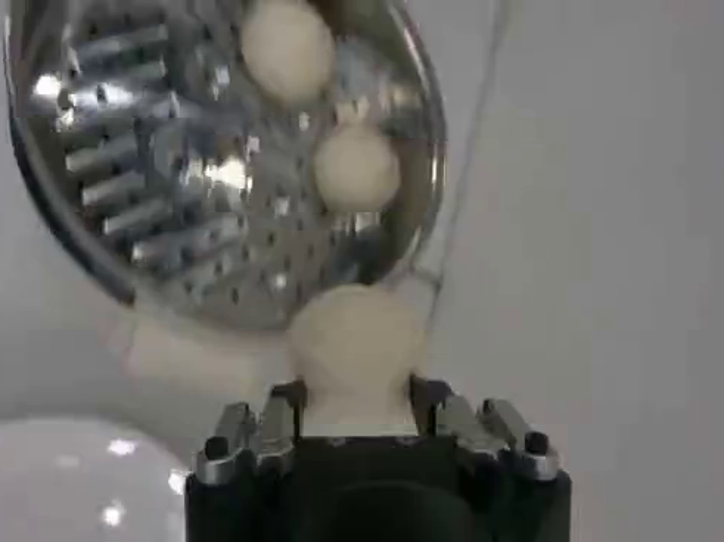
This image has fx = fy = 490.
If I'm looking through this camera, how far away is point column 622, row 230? 73.0 cm
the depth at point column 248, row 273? 37.0 cm
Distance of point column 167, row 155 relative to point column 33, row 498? 30.6 cm
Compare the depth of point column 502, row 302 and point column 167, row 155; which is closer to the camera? point column 167, row 155
